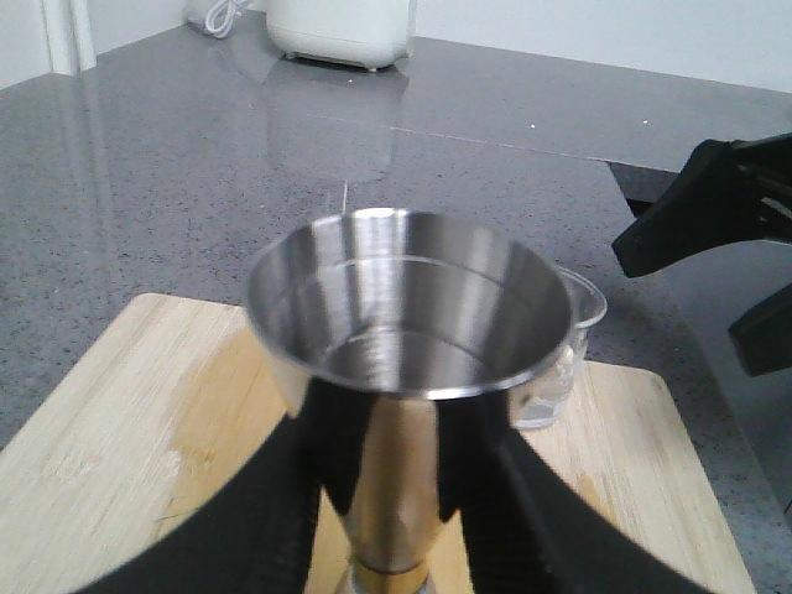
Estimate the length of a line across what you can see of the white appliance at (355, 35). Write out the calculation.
True size ≈ 20.6 cm
Edge pixels: (270, 35), (413, 35)
Apparent size = 413 − 270 = 143 px
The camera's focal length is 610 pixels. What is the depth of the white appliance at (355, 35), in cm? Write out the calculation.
Distance = focal length × true size / apparent size = 610 × 20.6 / 143 = 87.9 cm
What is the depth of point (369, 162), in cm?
58.3
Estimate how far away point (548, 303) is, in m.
0.092
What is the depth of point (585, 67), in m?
1.156
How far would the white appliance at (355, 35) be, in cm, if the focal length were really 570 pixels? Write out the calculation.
Distance = focal length × true size / apparent size = 570 × 20.6 / 143 = 82.1 cm
